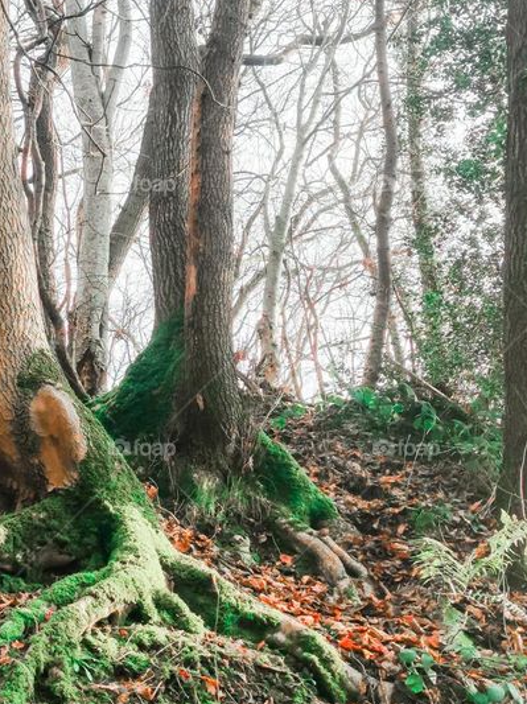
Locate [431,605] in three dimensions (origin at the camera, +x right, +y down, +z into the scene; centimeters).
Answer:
(120, 187, 721)

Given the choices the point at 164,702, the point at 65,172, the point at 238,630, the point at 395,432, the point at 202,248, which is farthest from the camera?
the point at 65,172

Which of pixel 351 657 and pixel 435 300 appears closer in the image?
pixel 351 657

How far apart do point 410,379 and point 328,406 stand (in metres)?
0.92

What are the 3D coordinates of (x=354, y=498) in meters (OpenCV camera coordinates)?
(0.80, 1.34, 8.83)

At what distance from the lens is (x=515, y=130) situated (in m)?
8.99

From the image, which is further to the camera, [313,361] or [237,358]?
[313,361]

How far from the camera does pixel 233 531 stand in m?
7.48

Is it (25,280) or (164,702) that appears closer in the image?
(164,702)

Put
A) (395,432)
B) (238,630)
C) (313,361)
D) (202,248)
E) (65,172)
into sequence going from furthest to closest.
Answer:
(313,361)
(65,172)
(395,432)
(202,248)
(238,630)

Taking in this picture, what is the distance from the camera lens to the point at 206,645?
18.5 feet

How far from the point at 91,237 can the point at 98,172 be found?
3.62ft

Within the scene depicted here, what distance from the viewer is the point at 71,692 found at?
4.78 meters

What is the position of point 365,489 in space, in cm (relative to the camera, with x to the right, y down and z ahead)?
(92, 129, 909)

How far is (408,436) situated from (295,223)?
11810 millimetres

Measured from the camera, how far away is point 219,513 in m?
7.55

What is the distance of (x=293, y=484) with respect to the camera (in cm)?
801

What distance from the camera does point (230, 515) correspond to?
759cm

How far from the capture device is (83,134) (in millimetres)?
13477

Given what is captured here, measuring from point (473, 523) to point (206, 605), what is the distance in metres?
3.19

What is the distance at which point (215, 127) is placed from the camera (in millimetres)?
7738

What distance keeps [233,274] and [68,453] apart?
7.89 feet

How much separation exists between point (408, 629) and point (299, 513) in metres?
1.39
